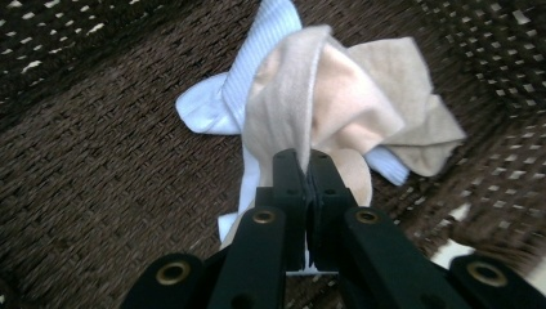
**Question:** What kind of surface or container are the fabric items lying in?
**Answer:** A dark brown woven basket

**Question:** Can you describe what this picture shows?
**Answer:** A black gripper reaches down to a small heap of pale blue and beige fabric items inside a dark brown woven basket.

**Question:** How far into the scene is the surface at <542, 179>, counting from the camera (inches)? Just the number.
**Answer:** 6.2

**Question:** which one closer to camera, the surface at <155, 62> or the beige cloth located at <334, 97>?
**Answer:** beige cloth located at <334, 97>

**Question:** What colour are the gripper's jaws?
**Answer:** Black

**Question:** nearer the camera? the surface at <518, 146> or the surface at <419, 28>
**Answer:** surface at <518, 146>

